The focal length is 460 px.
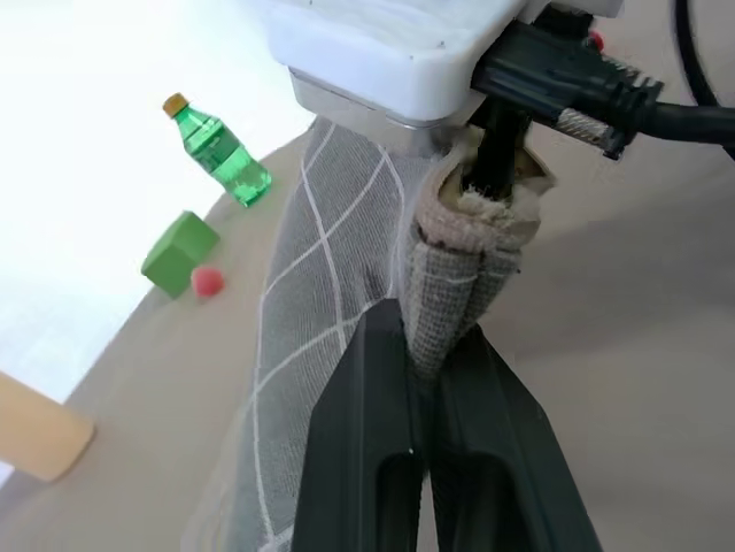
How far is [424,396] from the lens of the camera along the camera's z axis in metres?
0.07

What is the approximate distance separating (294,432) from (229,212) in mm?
638

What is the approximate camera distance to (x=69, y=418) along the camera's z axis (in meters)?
0.40

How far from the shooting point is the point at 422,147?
0.276 ft

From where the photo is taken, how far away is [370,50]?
75 millimetres

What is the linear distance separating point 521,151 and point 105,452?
1.374 feet

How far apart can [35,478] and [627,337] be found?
1.726 feet

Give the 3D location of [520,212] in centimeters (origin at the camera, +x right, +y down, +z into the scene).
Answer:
(2.2, -0.9, 6.5)

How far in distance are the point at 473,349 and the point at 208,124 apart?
593mm

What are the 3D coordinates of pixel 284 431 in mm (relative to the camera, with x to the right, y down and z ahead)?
(-20, 36, 105)

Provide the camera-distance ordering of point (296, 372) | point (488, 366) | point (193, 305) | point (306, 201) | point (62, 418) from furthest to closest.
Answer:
point (193, 305) → point (62, 418) → point (306, 201) → point (296, 372) → point (488, 366)

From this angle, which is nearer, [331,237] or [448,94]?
[448,94]

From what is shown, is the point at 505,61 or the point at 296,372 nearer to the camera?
the point at 505,61

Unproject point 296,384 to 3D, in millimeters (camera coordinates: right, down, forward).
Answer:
(-18, 26, 112)

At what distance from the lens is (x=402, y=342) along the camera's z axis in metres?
0.07

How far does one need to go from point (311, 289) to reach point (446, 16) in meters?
0.08

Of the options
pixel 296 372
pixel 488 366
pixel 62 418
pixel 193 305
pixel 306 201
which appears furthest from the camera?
pixel 193 305

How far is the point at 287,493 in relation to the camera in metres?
0.10

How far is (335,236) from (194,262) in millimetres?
483

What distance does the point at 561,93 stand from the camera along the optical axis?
3.12 inches

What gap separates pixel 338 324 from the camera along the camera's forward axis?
117 millimetres

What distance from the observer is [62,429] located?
39.4 cm

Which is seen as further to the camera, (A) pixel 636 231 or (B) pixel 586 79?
(A) pixel 636 231
